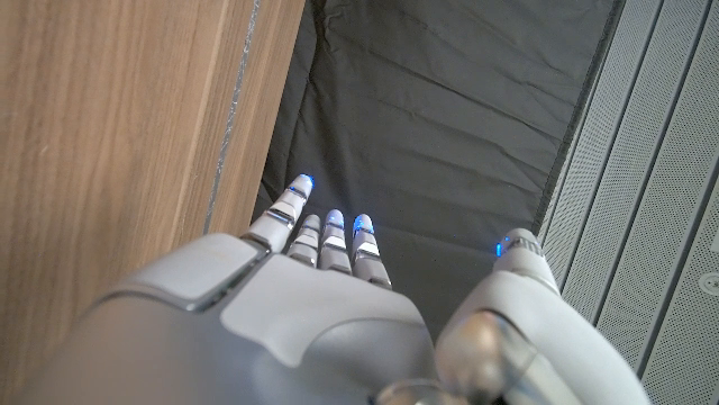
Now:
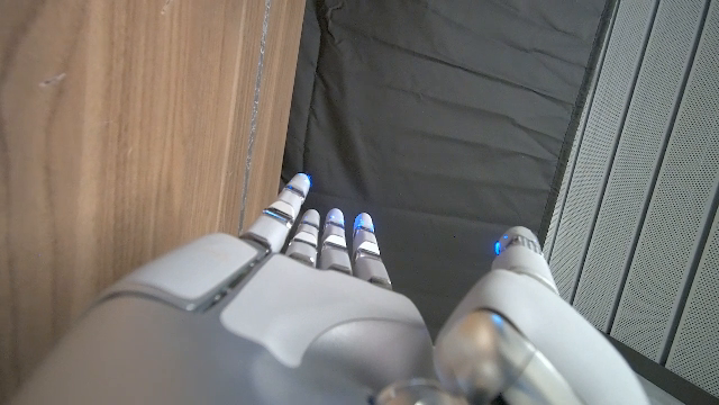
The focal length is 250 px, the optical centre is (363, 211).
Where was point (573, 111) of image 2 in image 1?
[560, 147]
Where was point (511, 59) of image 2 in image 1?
[505, 89]
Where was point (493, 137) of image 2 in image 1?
[482, 164]
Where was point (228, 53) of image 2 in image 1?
[201, 49]
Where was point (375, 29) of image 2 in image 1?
[373, 43]
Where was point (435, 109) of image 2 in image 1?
[426, 129]
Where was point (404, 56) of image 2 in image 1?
[400, 73]
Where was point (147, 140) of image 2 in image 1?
[74, 137]
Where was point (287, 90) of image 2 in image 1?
[275, 93]
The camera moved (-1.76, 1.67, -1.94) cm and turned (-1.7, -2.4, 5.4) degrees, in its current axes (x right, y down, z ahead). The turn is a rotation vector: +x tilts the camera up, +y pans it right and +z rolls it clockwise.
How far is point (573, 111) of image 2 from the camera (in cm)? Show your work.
In image 1: (560, 147)
Lens distortion: small, but non-square pixels can throw off triangulation
Estimated depth: about 71.5 cm
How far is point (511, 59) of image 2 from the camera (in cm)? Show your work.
In image 1: (505, 89)
Lens distortion: small, but non-square pixels can throw off triangulation
Estimated depth: about 66.9 cm
